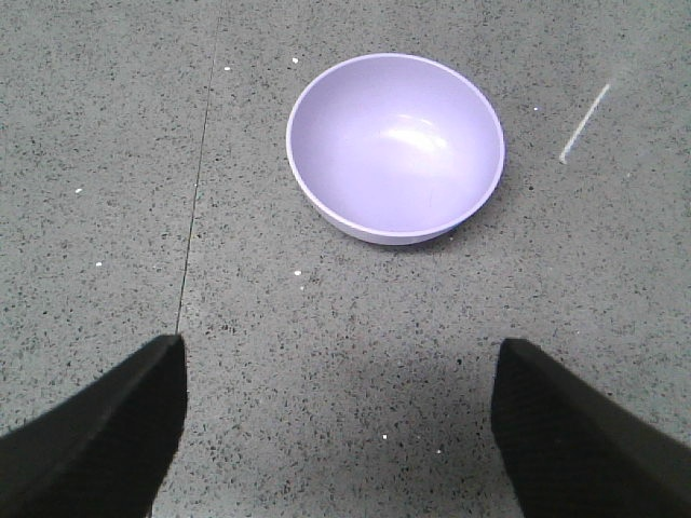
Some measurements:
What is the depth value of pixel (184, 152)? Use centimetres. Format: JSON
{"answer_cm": 38.4}

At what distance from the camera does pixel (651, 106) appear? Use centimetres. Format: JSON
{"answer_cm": 41.7}

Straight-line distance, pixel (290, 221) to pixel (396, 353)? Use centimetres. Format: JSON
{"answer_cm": 11.2}

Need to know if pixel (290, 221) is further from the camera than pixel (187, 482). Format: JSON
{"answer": true}

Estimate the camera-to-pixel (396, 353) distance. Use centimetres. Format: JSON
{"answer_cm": 32.9}

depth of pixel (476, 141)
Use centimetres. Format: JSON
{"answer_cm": 34.9}

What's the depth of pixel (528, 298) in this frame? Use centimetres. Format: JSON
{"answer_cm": 34.7}

